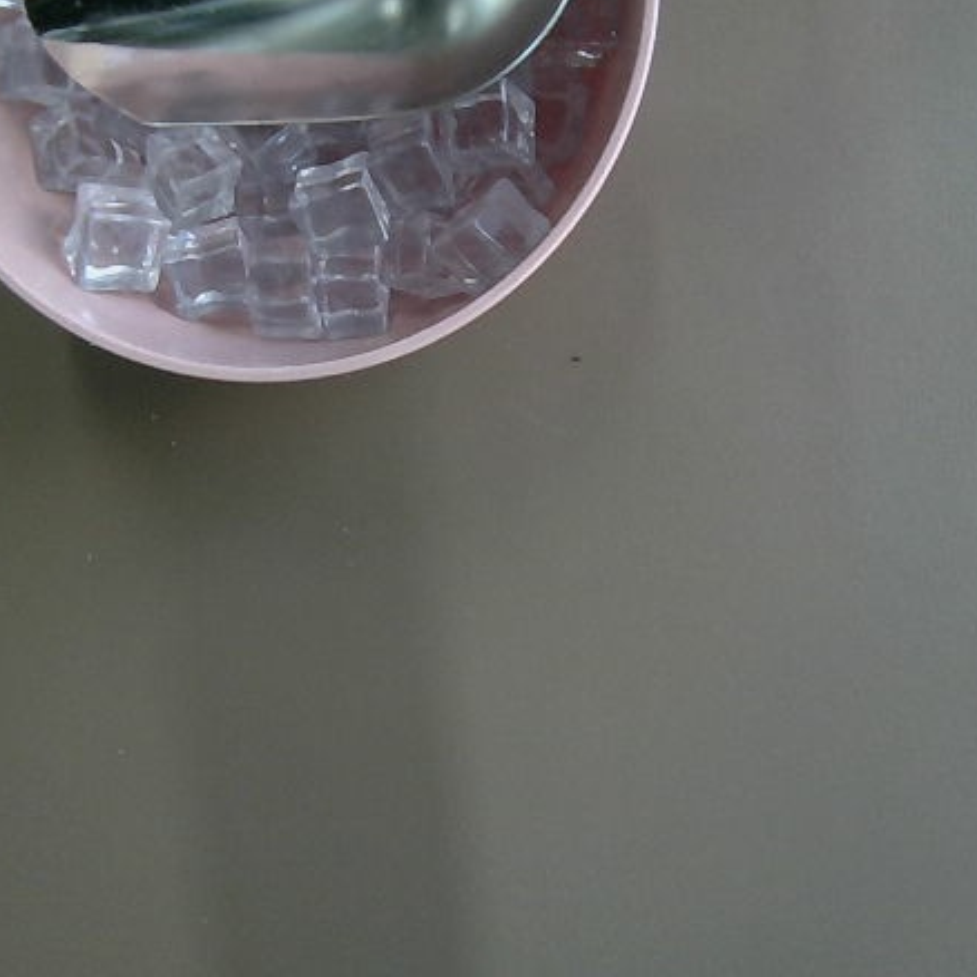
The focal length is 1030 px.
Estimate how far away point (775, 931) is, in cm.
35.4
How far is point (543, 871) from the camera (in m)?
0.358
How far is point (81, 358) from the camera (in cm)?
36.8
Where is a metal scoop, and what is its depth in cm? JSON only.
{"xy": [186, 12], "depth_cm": 26.1}
